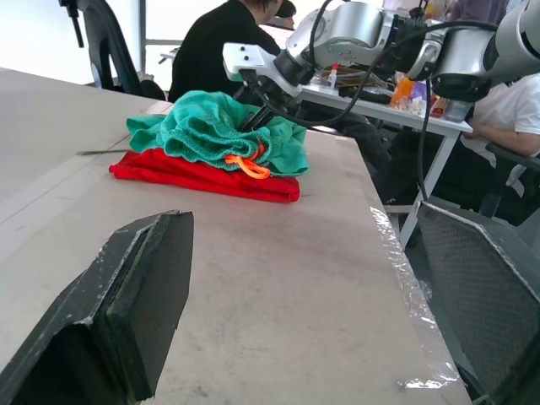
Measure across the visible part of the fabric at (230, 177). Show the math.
Real size ≈ 22.1 cm
Endpoints: (121, 161), (298, 188)
Apparent size = √((298 − 121)² + (188 − 161)²) = 179 px
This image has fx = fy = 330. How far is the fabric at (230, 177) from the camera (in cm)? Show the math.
Distance = focal length × real size / apparent size = 330 × 22.1 / 179 = 40.7 cm
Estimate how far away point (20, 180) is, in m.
0.35
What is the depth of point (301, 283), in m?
0.28
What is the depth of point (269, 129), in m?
0.45
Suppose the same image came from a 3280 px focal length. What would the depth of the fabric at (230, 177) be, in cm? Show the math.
Distance = focal length × real size / apparent size = 3280 × 22.1 / 179 = 405.0 cm
